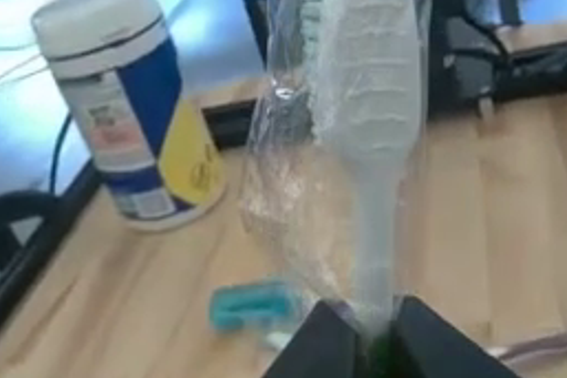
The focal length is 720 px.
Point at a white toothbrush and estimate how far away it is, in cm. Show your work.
Location: (358, 23)
Opposite edges: (314, 133), (422, 123)
Span in the image = √((422 − 314)² + (133 − 123)²) = 108 px
Actual span ≈ 1.5 cm
Distance = focal length × actual span ÷ span in the image = 720 × 1.5 ÷ 108 = 10.0 cm
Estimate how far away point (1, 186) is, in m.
2.96
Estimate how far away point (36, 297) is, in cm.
62.3
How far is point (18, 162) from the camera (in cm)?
312.0
